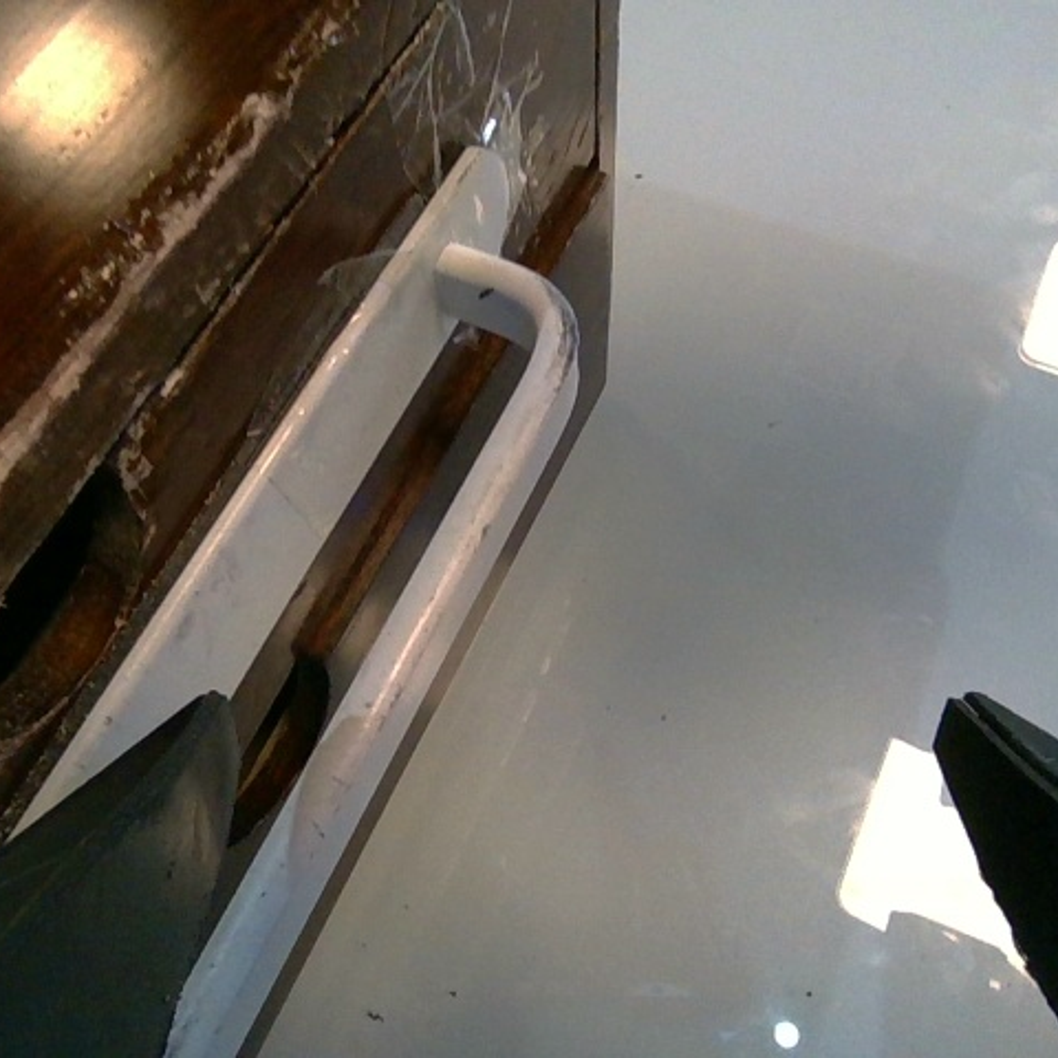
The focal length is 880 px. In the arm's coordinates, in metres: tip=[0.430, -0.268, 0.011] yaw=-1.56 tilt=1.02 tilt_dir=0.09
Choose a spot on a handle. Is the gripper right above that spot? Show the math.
Handle: pixel (488, 292)
Going straight down, the gripper lands at: (601, 895)
Error right in the image ≈ -0.015 m
Error up in the image ≈ 0.080 m
Image right, in the arm's axes = (cos(yaw), sin(yaw)) = (cos(-1.56), sin(-1.56)) = (0.011, -1.000)
Image up, in the arm's axes = (-sin(yaw), cos(yaw)) = (1.000, 0.011)
Move = error right * image right + error up * image up = -0.015 * (0.011, -1.000) + 0.080 * (1.000, 0.011) = (0.080, 0.016) m
Target = tip + move = (0.430, -0.268) + (0.080, 0.016) = (0.510, -0.252) m
Length of the move = sqrt(0.080^2 + 0.016^2) = 0.082 m
Lined up (within 0.02 m)? 0.082 >= 0.02, so no
